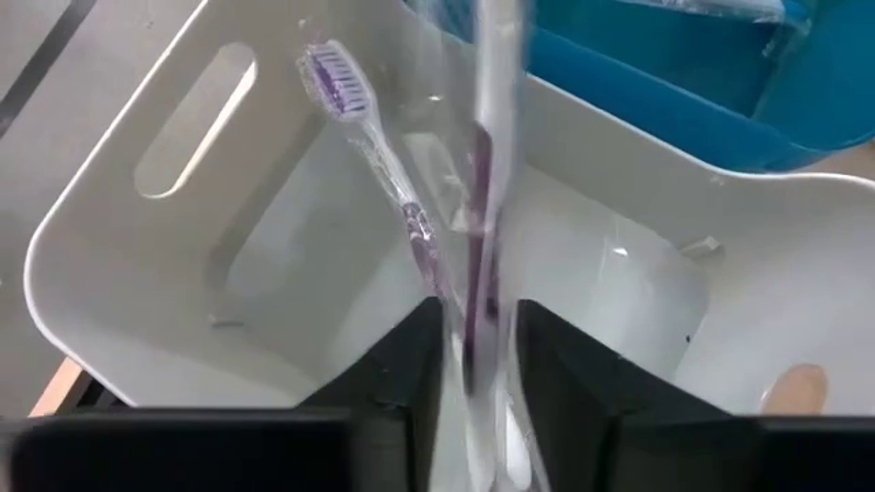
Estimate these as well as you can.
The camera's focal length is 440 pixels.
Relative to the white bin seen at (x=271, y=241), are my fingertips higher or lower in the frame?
lower
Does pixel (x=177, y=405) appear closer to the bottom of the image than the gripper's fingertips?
yes
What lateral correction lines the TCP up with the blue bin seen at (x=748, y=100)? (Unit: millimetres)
right 124 mm
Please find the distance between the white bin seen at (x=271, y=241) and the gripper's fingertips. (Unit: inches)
~4.9 in
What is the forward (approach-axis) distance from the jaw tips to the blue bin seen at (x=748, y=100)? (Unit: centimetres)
~10.6 cm
